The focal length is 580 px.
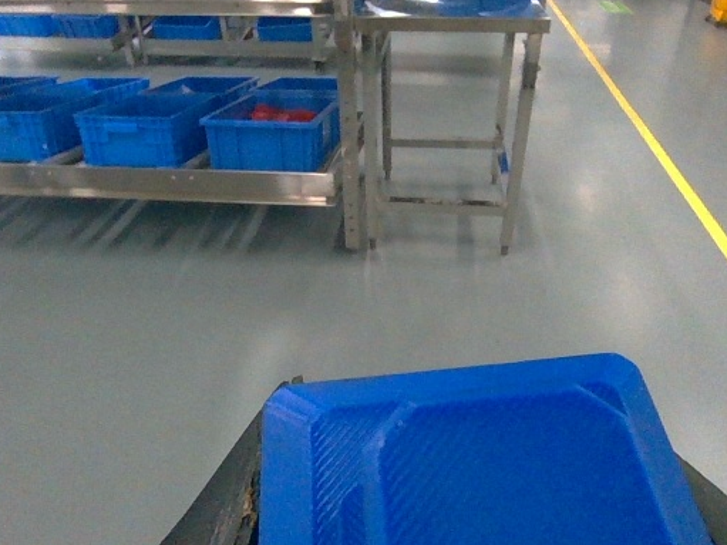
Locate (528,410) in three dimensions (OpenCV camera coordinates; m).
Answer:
(0.019, 0.016, 0.067)

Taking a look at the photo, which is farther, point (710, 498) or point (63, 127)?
point (63, 127)

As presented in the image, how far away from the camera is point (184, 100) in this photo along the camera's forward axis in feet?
7.025

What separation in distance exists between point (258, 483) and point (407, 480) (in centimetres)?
1.8

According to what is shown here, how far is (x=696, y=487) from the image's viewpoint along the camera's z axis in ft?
0.221

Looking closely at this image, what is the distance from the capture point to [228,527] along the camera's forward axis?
6.5cm

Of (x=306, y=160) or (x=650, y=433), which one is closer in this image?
(x=650, y=433)

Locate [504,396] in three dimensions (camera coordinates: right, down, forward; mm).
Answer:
(17, 15, 67)

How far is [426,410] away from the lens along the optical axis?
0.216ft

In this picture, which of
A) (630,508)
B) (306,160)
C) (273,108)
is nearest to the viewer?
(630,508)

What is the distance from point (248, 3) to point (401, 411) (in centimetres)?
159.0

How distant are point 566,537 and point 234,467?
4.0cm

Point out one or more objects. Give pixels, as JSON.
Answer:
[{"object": "bottom shelf", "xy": [127, 182]}]

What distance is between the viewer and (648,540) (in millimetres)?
61

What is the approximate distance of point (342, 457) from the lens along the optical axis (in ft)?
0.212

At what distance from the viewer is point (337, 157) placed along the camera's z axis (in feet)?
6.211

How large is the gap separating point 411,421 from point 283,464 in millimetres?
16

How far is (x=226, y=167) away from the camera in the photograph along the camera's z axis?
1785mm
